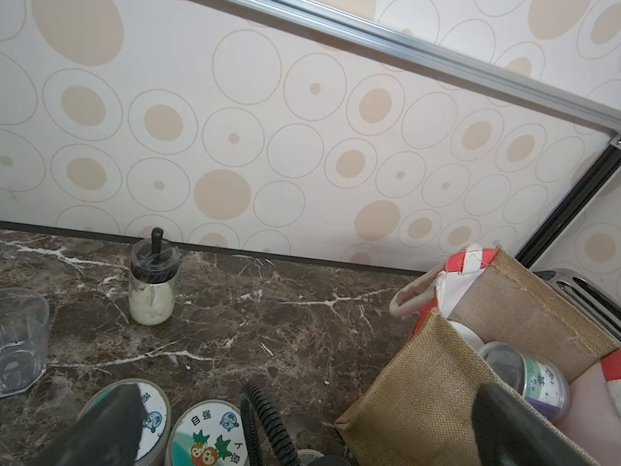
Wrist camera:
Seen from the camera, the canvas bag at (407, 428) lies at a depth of 38.3 cm.
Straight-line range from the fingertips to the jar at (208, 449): 30.8 cm.
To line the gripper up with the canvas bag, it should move 11.3 cm right and 29.0 cm down.
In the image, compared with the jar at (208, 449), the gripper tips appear higher.
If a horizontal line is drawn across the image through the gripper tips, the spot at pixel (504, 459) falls below it.
